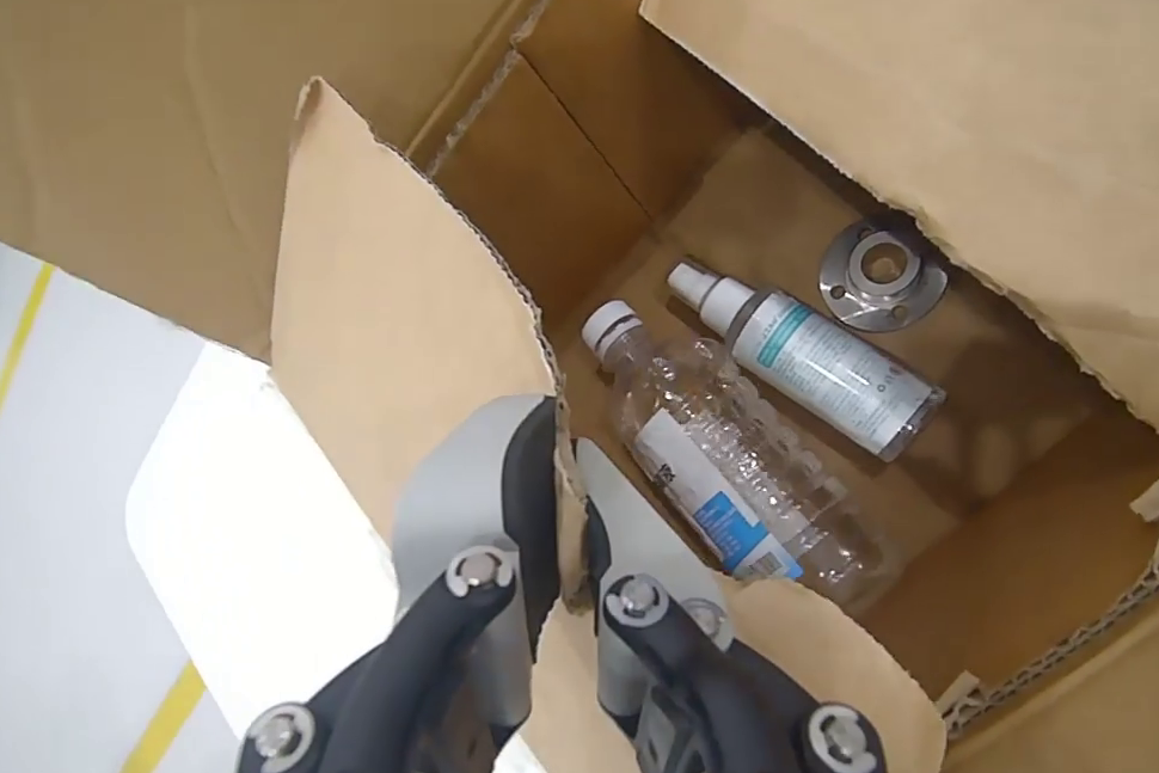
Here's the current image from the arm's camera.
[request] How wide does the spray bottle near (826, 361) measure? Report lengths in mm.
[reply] approx. 38 mm
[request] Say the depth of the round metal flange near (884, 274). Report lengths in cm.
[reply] approx. 26.5 cm
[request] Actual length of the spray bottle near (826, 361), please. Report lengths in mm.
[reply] approx. 140 mm
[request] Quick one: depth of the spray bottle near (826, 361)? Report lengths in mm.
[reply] approx. 254 mm
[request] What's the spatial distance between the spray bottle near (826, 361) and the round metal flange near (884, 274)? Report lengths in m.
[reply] approx. 0.056 m
